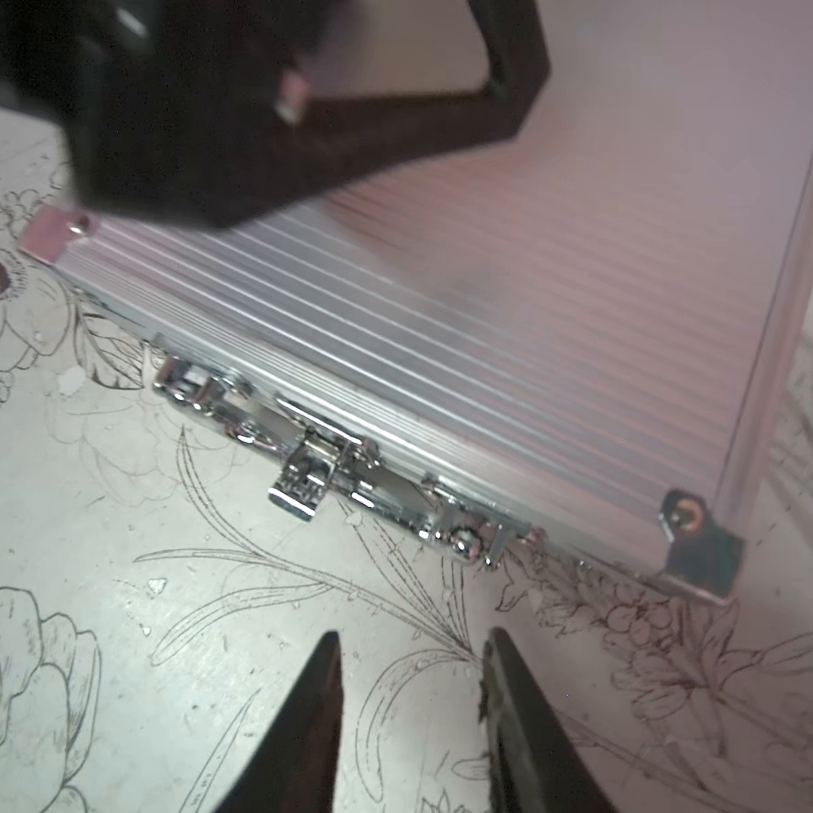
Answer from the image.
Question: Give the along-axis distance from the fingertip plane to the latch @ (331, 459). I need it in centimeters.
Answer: 4.8 cm.

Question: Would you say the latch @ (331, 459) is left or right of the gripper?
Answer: Left.

